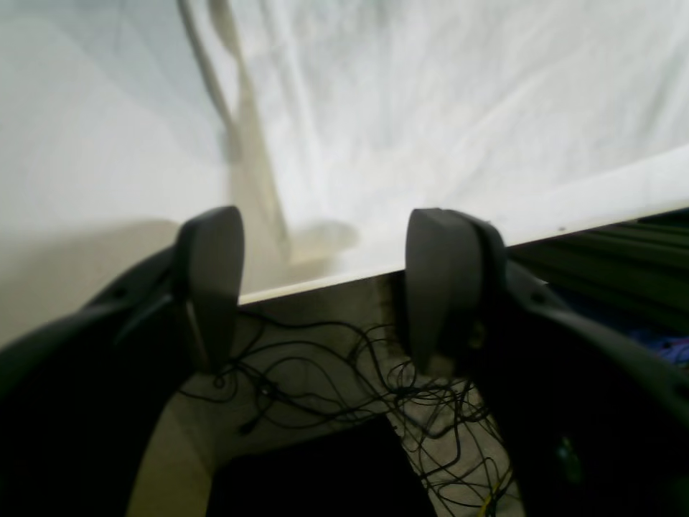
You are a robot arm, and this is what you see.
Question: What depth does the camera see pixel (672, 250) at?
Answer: Approximately 27 centimeters

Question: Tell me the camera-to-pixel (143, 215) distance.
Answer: Approximately 13 centimeters

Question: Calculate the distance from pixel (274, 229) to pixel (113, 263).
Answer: Approximately 6 centimeters

